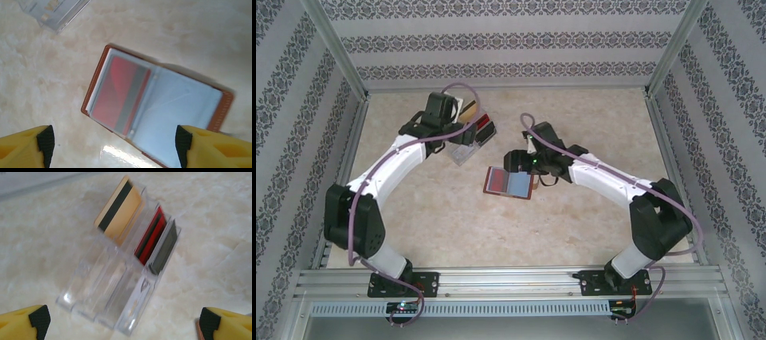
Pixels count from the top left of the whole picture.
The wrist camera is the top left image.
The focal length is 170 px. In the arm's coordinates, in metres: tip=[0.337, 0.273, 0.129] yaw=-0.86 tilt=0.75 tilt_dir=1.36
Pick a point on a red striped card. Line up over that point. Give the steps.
Red striped card: pixel (120, 93)
Where the gripper would land: (162, 111)
Error right in the image: about -0.050 m
Error up in the image: about 0.020 m
Image right, in the arm's axes = (cos(yaw), sin(yaw)) = (cos(-0.86), sin(-0.86)) = (0.652, -0.758)
Image up, in the arm's axes = (-sin(yaw), cos(yaw)) = (0.758, 0.652)
Move = error right * image right + error up * image up = -0.050 * (0.652, -0.758) + 0.020 * (0.758, 0.652) = (-0.017, 0.051) m
Goal = tip + move = (0.337, 0.273) + (-0.017, 0.051) = (0.320, 0.324) m
Length of the move = sqrt((-0.017)^2 + 0.051^2) = 0.054 m
Lined up before moving (within 0.02 m)? 0.054 >= 0.02, so no
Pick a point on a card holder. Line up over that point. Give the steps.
Card holder: pixel (224, 108)
Where the gripper would land: (162, 111)
Error right in the image: about 0.058 m
Error up in the image: about 0.005 m
Image right, in the arm's axes = (cos(yaw), sin(yaw)) = (cos(-0.86), sin(-0.86)) = (0.652, -0.758)
Image up, in the arm's axes = (-sin(yaw), cos(yaw)) = (0.758, 0.652)
Move = error right * image right + error up * image up = 0.058 * (0.652, -0.758) + 0.005 * (0.758, 0.652) = (0.042, -0.041) m
Goal = tip + move = (0.337, 0.273) + (0.042, -0.041) = (0.379, 0.232) m
Length of the move = sqrt(0.042^2 + (-0.041)^2) = 0.059 m
Lined up before moving (within 0.02 m)? 0.059 >= 0.02, so no
